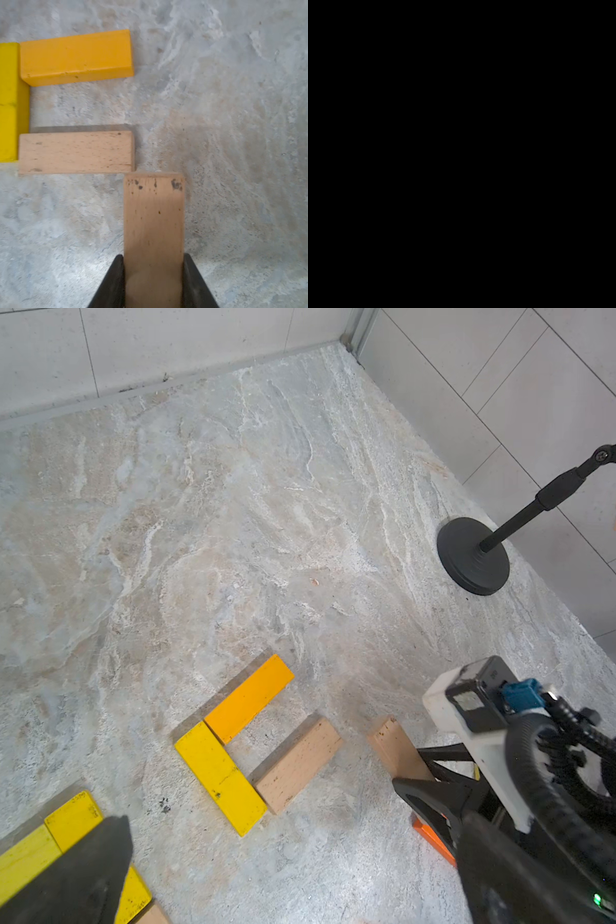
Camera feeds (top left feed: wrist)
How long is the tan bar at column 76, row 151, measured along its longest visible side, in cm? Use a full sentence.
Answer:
Along its longest axis, the tan bar at column 76, row 151 measures 9.2 centimetres.
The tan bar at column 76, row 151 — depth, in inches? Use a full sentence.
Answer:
The range from the camera to the tan bar at column 76, row 151 is 5.3 inches.
